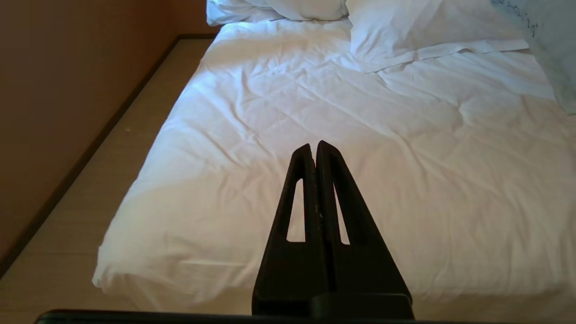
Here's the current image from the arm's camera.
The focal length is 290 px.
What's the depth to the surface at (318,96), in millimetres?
708 mm
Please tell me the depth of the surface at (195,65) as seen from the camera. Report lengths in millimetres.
2195 mm
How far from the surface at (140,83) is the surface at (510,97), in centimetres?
197.6 cm
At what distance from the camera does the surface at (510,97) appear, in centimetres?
68.5 cm
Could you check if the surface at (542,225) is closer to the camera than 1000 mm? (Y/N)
Y
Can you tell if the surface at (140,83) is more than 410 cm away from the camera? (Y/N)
N
